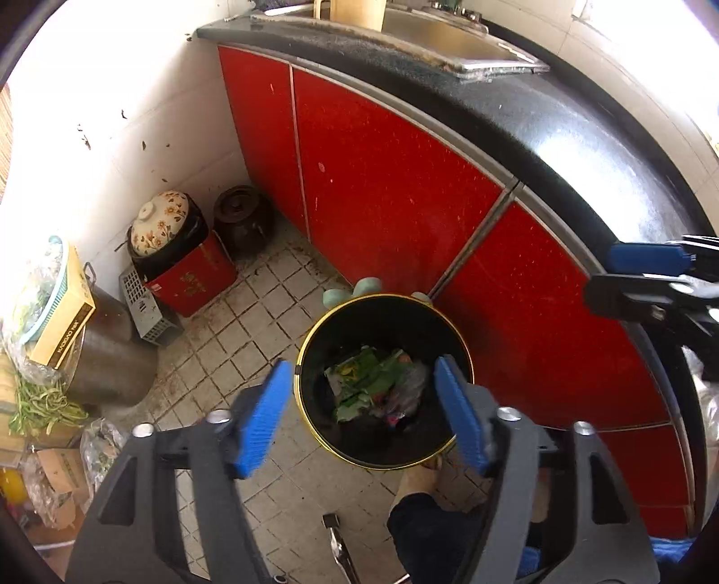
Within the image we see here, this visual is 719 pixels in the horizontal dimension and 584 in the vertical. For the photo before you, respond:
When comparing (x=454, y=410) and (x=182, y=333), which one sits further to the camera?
(x=182, y=333)

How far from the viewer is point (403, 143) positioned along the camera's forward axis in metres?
0.288

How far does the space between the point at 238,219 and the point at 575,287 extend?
814mm

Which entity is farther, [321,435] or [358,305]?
[358,305]

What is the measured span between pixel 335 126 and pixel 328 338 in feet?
1.057

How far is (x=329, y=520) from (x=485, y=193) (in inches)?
32.97

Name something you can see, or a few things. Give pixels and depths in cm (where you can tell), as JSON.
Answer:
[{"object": "sink", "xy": [439, 35]}, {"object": "floral-lidded pot", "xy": [159, 220], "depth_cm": 56.8}, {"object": "steel pot", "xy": [108, 355]}, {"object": "dark jar", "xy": [242, 214], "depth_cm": 75.5}]

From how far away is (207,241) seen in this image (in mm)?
664

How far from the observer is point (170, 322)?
706 millimetres

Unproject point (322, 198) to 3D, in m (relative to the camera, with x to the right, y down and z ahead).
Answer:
(-0.079, -0.198, 0.560)

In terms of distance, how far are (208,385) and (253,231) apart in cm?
50.6

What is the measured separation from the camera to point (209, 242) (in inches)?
26.32

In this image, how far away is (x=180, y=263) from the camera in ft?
2.035

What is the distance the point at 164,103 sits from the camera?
1.490ft

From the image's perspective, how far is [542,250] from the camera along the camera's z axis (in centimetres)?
23.1

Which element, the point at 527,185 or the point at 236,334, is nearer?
the point at 527,185

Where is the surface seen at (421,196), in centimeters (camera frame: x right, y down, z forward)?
(7.8, -12.1, 33.0)

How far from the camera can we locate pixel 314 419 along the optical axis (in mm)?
326
